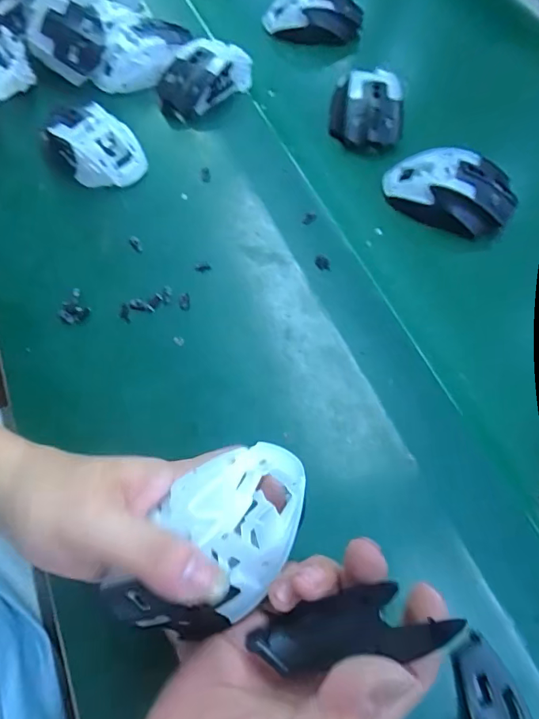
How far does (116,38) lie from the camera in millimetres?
467

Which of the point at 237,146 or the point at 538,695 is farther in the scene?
the point at 237,146

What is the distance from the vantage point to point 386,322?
0.376 meters

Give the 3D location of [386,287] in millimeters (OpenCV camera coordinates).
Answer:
(101, -62, 395)

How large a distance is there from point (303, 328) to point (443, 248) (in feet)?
0.512

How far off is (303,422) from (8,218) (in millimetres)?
321

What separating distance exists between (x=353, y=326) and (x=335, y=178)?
165 mm

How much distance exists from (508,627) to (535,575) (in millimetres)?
37

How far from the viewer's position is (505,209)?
42.0 cm

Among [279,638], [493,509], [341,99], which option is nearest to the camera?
[279,638]

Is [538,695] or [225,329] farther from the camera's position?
[225,329]

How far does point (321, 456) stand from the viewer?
32.6cm

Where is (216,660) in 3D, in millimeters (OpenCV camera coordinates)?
(-25, 142, 216)

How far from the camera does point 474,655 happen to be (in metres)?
0.266

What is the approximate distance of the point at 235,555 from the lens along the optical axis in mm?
213

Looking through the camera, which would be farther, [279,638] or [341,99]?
[341,99]

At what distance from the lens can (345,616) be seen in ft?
0.662

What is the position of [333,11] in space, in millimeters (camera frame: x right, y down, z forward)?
(74, -403, 529)

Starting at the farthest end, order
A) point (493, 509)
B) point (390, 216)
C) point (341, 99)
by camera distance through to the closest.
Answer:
point (341, 99)
point (390, 216)
point (493, 509)

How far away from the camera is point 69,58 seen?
0.470m

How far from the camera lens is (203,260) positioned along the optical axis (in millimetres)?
391

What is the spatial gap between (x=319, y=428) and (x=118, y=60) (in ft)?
1.416

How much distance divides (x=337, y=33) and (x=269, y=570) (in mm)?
592
